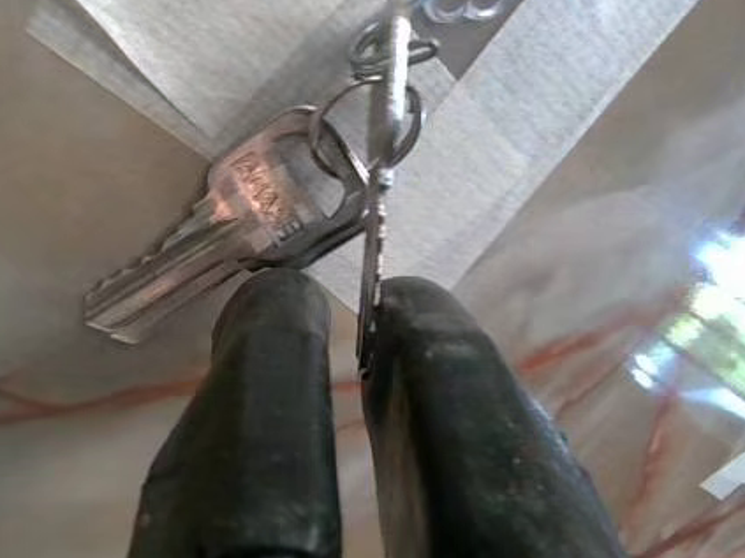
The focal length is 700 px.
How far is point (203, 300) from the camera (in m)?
0.114
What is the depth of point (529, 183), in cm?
12.9
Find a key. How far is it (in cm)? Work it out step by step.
Location: (270, 212)
Endpoints: (100, 330), (350, 152)
Span in the image = sqrt((350 - 100)**2 + (330 - 152)**2) = 307 px
True span ~ 4.9 cm
Distance from the camera = focal length * true span / span in the image = 700 * 4.9 / 307 = 11.2 cm
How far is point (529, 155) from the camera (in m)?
0.125
